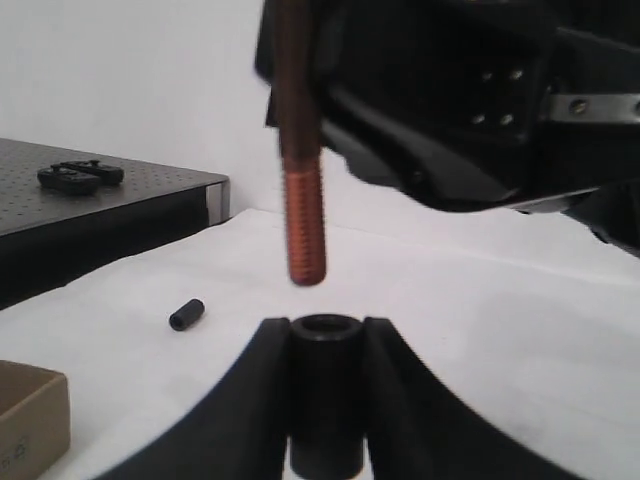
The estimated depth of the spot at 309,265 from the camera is 0.106 meters.
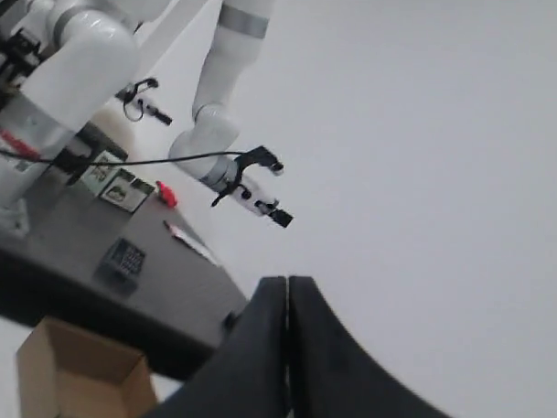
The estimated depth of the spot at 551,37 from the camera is 1.050 meters.
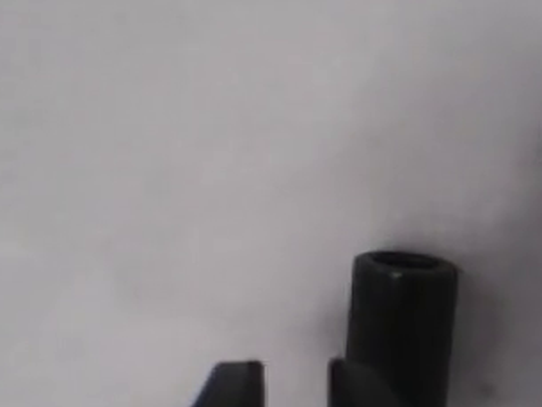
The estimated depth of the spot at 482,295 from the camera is 0.153 meters.
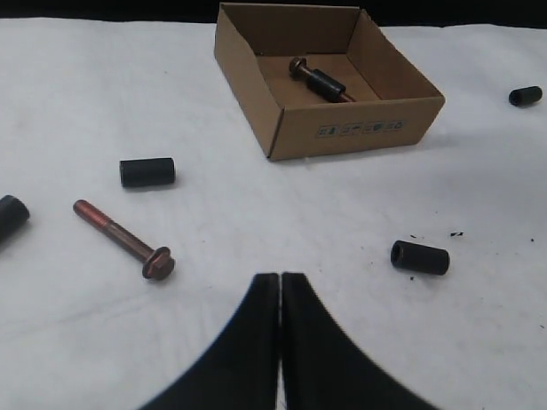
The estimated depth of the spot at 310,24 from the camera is 0.415 meters.
